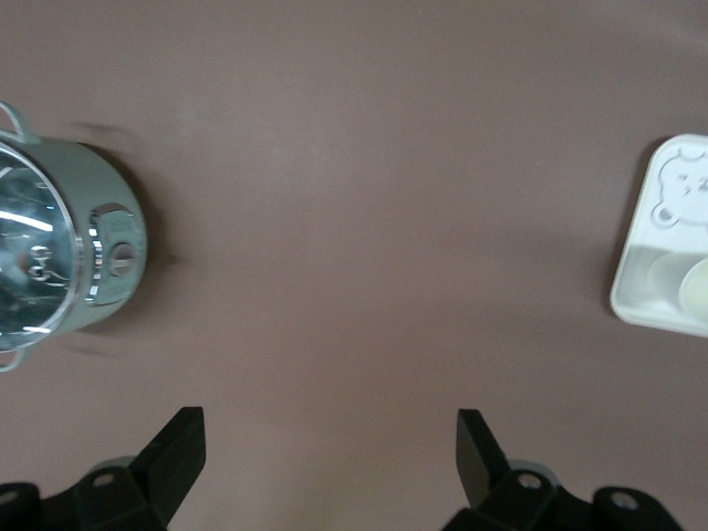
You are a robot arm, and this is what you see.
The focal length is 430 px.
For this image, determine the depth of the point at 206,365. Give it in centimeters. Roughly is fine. 61 cm
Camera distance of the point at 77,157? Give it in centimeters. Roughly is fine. 50 cm
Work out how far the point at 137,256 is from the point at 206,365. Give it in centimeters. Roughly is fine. 18 cm
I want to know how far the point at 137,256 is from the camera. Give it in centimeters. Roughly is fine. 53 cm
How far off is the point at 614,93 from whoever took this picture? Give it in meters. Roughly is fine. 0.48 m
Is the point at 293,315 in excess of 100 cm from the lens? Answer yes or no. No
